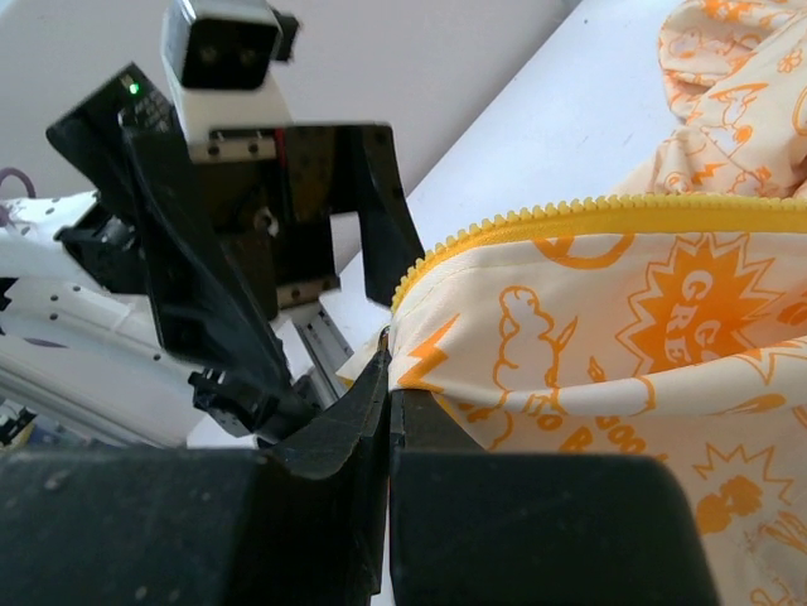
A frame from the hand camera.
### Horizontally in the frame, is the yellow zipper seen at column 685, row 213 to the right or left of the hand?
right

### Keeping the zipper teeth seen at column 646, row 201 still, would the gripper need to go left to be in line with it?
no

